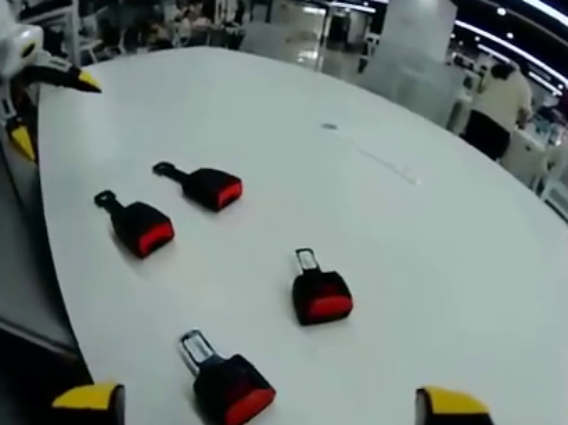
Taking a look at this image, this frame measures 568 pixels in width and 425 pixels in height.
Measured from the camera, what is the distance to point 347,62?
3.808 metres

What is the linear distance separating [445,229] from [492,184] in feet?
1.368

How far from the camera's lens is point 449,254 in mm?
389

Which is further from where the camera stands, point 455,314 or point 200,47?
point 200,47

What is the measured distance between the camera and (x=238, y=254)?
0.319 metres

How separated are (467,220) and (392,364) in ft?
1.206

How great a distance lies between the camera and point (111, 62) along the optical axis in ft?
4.240

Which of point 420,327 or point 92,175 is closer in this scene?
point 420,327

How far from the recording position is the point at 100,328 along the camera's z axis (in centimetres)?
21.5

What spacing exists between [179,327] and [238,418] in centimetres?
10.2

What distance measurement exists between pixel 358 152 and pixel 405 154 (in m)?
0.146

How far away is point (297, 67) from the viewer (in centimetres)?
132.7

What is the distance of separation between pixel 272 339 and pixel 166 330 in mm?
96

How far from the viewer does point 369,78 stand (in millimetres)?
1428

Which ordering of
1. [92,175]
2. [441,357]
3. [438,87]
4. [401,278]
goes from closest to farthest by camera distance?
[441,357]
[401,278]
[92,175]
[438,87]

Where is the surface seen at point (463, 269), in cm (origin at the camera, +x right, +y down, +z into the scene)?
(26.6, 7.1, 36.9)

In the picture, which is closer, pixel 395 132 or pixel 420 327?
pixel 420 327

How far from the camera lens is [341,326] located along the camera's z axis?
0.267 meters

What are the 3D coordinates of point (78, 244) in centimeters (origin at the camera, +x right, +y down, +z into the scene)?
(-24.5, 2.9, 28.8)

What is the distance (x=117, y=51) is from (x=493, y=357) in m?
5.546

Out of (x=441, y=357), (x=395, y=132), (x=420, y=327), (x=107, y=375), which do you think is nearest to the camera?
(x=107, y=375)

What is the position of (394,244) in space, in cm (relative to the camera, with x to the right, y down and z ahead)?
(15.0, 3.9, 37.9)

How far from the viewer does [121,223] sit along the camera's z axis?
0.967 feet
